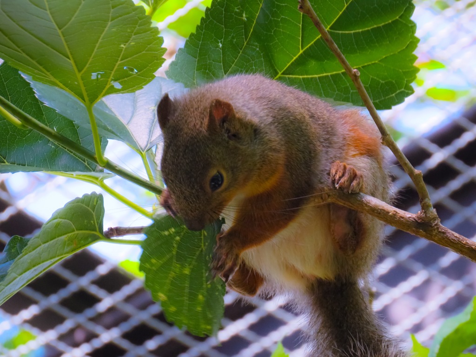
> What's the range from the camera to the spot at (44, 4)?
about 303 mm
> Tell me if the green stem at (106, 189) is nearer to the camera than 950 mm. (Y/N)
Y
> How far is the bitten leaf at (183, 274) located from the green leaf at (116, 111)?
about 105 mm
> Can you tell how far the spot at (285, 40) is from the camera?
about 397 mm
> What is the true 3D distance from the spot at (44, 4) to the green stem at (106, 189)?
about 110 mm
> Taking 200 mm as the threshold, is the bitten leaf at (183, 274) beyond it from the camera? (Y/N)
Y
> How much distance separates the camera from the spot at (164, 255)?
about 363 mm
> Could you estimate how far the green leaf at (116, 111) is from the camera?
about 413 mm
